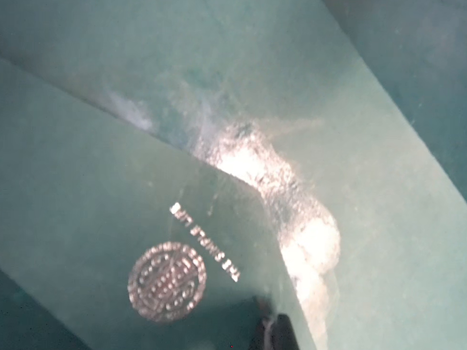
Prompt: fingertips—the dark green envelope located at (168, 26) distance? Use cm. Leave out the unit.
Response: 8.5

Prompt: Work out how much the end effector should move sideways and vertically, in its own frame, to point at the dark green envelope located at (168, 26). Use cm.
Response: 3.0 left, then 7.3 up

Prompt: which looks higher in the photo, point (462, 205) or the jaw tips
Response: point (462, 205)

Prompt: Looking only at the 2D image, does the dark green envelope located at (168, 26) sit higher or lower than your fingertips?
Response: higher

